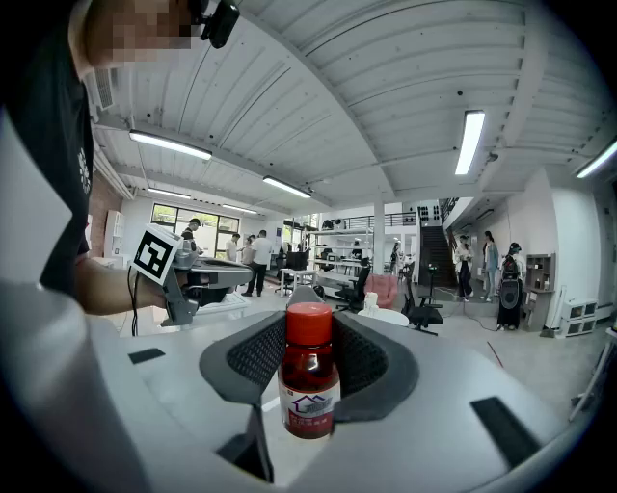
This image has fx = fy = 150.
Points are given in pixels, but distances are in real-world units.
The distance of pixel (177, 216) from pixel (411, 304) is about 24 ft.
Pixel (242, 172) and pixel (382, 127) sit about 9 ft from each other.
The estimated depth of pixel (215, 126) from the camera is 5 ft.
The camera depth at pixel (242, 172) is 10 ft.
Pixel (307, 132) lies at roughly 6 ft from the camera.
From the lens, pixel (177, 216) is about 14 ft away.
The camera sees pixel (382, 127) at a depth of 5 ft.
